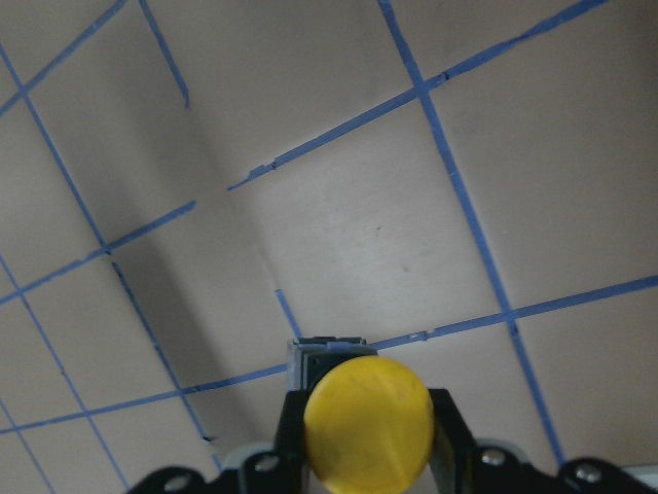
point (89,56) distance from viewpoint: 58cm.
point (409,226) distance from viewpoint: 50cm.
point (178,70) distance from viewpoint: 54cm.
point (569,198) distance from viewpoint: 43cm.
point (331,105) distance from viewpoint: 49cm.
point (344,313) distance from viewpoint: 56cm.
